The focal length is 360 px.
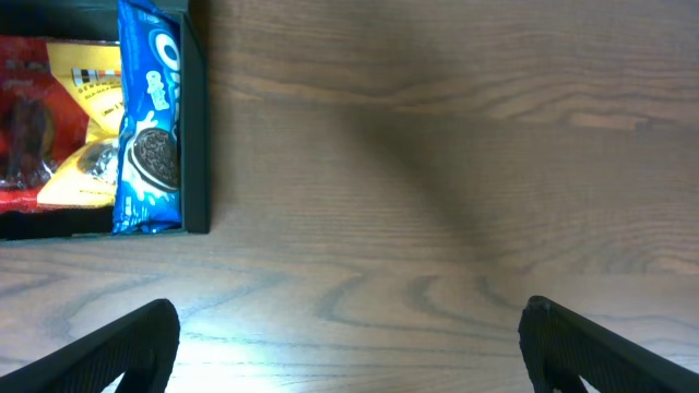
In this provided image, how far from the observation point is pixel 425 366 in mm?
362

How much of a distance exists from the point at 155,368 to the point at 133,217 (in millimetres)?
183

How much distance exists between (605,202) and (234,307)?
44.1 cm

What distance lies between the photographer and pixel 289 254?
1.158 feet

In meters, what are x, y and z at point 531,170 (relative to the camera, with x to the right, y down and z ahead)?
(0.217, -0.028, 0.414)

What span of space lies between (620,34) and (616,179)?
0.652ft

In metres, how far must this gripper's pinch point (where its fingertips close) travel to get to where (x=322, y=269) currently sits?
0.266

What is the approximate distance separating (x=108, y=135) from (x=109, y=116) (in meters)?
0.018

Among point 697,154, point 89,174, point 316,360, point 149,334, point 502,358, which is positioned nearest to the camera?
point 149,334

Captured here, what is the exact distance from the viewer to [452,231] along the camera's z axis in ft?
1.268

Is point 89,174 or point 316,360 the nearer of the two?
point 89,174

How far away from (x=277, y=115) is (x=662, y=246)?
48.6 cm

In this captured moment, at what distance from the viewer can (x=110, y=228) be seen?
300 mm

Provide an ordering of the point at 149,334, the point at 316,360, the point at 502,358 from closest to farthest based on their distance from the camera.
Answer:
1. the point at 149,334
2. the point at 316,360
3. the point at 502,358

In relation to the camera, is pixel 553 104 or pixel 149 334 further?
pixel 553 104

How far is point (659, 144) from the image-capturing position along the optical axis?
1.480 feet

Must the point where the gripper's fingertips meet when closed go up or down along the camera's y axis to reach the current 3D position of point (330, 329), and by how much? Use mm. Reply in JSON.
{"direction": "down", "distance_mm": 98}

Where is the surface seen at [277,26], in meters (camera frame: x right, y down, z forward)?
(-0.074, -0.182, 0.383)

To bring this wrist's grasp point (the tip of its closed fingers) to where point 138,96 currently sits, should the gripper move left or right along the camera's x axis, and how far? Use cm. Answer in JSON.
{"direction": "left", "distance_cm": 15.3}

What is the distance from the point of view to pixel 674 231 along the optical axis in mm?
437

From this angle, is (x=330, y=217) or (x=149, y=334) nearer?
(x=149, y=334)

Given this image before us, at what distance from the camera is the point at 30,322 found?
1.002 feet

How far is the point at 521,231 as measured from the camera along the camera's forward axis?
40.1 cm

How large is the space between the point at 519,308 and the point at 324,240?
228mm

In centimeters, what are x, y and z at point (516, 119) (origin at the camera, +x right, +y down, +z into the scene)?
(20.2, -8.9, 42.0)

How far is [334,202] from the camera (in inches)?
14.49

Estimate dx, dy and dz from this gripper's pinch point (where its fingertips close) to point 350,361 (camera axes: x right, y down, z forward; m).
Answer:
(0.004, 0.130, 0.254)
